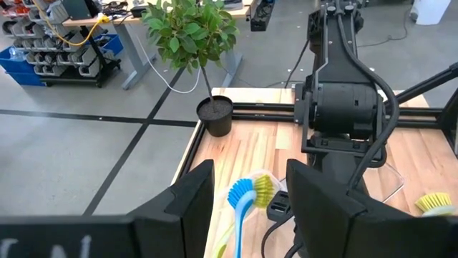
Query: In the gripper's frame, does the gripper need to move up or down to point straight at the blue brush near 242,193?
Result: Down.
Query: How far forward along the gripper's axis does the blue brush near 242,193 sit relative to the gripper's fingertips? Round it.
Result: Roughly 29 centimeters.
